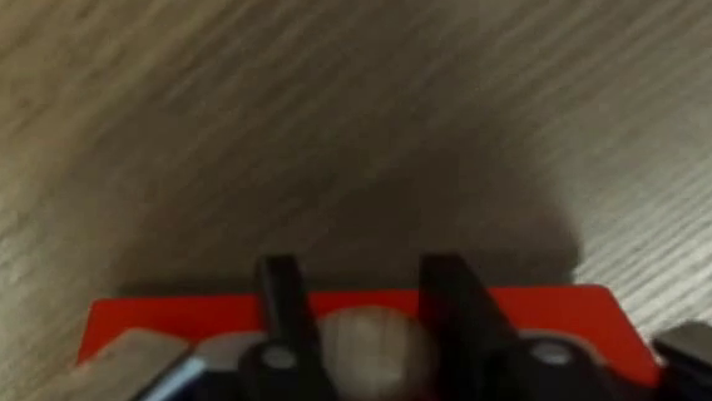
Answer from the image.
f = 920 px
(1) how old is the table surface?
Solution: i can't tell its age from a photo.
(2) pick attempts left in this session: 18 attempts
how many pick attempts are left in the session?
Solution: there are 18 attempts left.
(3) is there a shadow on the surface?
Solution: yes, there's a dark shadow on it.
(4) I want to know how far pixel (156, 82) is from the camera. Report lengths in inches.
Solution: 7.6 in
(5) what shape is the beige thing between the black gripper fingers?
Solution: it looks rounded, like a ball or a knob.
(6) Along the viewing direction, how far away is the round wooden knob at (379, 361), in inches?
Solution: 6.5 in
